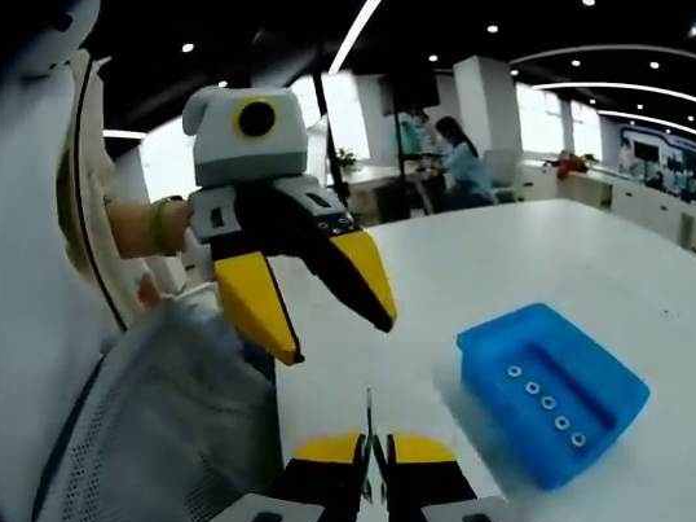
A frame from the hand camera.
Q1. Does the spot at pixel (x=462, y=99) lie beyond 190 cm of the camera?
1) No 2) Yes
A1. 2

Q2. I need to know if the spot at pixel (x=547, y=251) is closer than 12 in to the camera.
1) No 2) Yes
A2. 1

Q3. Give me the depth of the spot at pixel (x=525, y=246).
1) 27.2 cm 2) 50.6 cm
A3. 2

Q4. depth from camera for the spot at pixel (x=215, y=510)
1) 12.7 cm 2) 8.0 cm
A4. 1

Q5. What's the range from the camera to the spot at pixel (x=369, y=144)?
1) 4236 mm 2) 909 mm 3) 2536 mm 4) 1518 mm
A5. 1

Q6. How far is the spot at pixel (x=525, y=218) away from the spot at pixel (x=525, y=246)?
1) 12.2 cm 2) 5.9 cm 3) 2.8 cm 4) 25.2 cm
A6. 4

